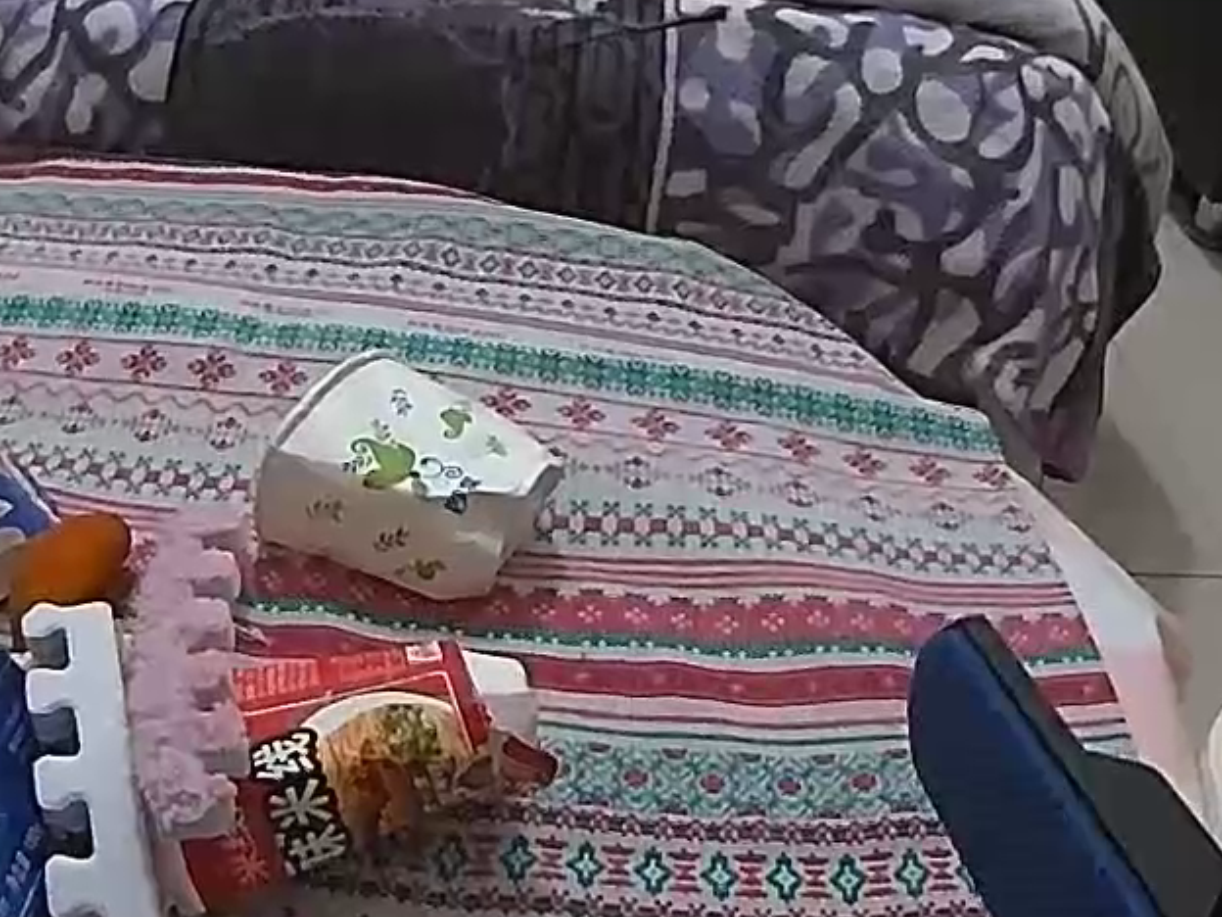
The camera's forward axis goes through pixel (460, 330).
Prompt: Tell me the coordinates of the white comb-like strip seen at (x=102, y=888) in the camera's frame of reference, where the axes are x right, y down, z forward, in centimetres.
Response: (-7.4, 12.3, 23.3)

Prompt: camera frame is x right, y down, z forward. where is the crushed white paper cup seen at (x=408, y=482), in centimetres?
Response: (-1.1, 5.1, 37.0)

